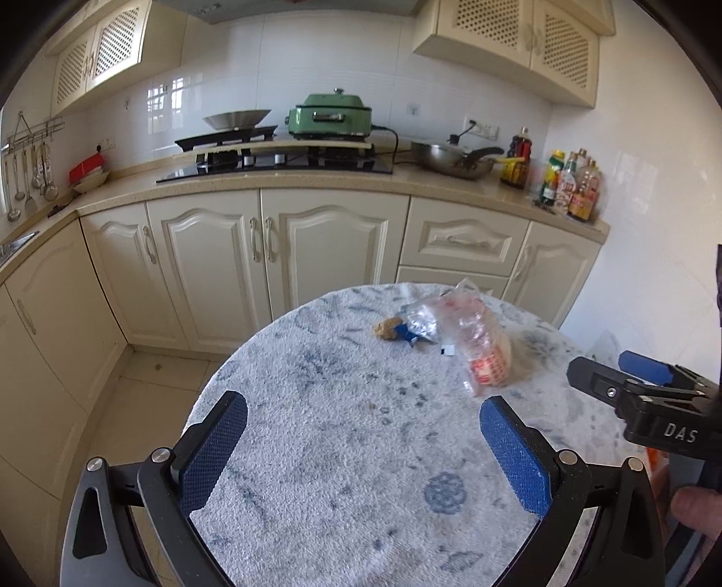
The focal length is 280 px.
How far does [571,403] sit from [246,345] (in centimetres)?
41.2

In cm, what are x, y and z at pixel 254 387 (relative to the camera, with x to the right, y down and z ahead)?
(-11.2, 7.3, 27.2)

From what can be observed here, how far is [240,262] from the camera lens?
810 millimetres

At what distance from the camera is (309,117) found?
63.2 cm

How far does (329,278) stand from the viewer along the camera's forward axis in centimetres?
86.5

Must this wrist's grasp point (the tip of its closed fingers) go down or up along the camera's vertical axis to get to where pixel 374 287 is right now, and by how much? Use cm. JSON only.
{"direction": "up", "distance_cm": 7.8}

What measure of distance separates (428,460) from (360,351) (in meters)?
0.14

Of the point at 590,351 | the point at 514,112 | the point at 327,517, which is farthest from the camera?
the point at 514,112

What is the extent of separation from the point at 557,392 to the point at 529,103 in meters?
1.40

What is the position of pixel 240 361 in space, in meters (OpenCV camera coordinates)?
(-0.138, 0.050, 0.296)

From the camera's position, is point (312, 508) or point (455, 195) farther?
point (455, 195)

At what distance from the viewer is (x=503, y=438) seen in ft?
0.29

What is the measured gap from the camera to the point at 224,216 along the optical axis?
70.8 cm

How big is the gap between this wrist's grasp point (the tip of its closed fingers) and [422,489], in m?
0.14

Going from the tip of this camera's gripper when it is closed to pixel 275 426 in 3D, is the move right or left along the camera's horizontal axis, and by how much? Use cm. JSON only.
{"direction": "left", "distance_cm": 8.1}

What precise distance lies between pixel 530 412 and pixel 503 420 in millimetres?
238

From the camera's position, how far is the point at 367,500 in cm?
19.6

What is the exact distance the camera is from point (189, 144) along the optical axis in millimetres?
647

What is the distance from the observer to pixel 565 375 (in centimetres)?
31.5

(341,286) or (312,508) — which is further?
(341,286)

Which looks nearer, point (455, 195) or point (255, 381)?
point (255, 381)

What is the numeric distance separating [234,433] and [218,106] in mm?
1401

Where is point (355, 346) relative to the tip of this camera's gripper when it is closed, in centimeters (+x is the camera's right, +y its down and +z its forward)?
(-0.8, 0.0, 20.0)

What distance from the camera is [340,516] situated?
184mm

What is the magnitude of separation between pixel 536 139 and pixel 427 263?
1012 mm

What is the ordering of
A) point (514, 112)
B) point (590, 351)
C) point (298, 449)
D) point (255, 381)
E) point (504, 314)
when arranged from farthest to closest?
point (514, 112) → point (590, 351) → point (504, 314) → point (255, 381) → point (298, 449)

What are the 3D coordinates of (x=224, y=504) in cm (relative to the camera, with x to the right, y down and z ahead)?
(-11.4, 15.4, 17.4)
